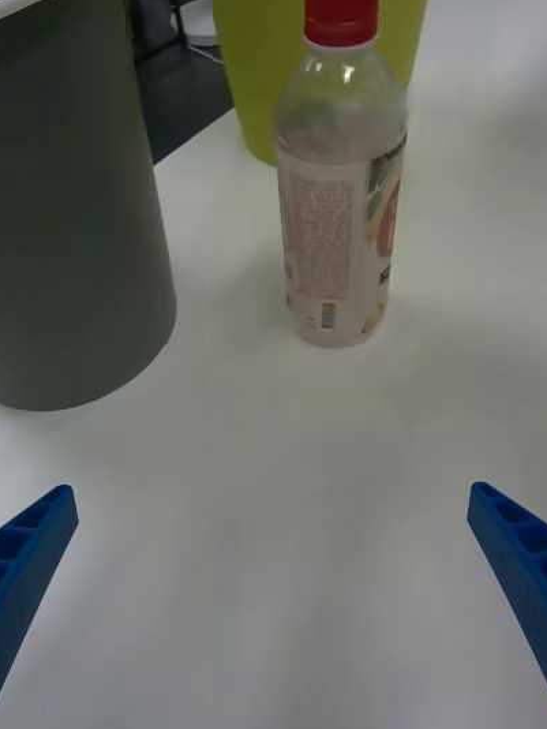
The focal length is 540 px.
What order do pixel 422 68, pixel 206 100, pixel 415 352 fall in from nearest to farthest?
pixel 415 352
pixel 422 68
pixel 206 100

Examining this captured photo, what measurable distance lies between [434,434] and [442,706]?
13.7cm

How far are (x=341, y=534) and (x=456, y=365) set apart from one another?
5.29 inches

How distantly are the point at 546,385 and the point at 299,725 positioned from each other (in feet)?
0.769

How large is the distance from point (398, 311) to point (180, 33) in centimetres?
240.4

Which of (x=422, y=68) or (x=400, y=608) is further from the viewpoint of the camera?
(x=422, y=68)

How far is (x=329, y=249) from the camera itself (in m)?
0.293

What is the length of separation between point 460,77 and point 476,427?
1.417 feet

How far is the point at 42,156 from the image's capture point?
0.719 feet

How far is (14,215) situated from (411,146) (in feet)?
1.256

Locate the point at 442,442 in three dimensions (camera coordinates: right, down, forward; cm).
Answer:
(9.9, 4.6, 31.5)

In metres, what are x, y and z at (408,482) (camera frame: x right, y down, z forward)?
(0.076, 0.066, 0.303)

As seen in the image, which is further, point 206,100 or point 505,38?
point 206,100

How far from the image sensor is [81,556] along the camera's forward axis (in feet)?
0.968

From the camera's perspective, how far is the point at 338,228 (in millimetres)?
281

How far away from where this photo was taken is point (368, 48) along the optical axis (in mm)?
228

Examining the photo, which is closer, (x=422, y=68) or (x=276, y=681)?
(x=276, y=681)

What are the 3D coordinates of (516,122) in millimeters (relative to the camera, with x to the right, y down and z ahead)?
(233, -233, 502)

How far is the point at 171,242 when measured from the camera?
0.441 meters

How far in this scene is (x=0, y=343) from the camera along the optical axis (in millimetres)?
291

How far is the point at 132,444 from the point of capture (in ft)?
1.092

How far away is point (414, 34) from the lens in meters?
0.414

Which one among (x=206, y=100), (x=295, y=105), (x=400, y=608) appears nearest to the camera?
(x=295, y=105)
